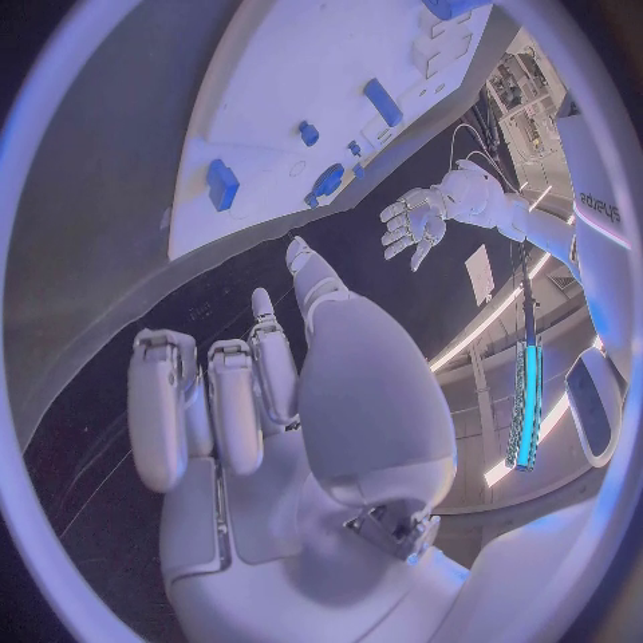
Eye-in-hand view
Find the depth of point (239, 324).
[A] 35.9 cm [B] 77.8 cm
B
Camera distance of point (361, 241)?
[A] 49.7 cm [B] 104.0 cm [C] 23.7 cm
B
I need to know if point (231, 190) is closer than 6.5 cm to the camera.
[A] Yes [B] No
B
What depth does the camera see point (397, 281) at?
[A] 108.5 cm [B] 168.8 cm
A
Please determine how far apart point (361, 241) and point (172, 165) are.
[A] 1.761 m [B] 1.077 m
B
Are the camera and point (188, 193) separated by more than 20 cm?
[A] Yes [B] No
B
